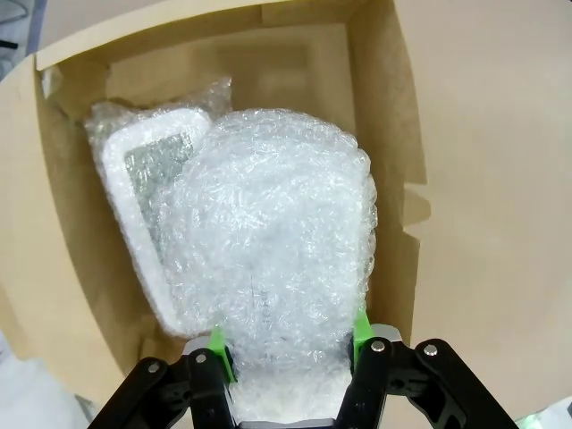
In terms of distance to the camera, which is greater: the point at (44, 328) or the bubble-wrapped clock @ (273, 267)? -> point at (44, 328)
Depth estimate for the point at (27, 312), please. Give it in mm. A rough figure will do. Just the number. -> 185
What's the camera depth reading for the point at (136, 145) in mm? A rough figure will do. Just the number. -> 163
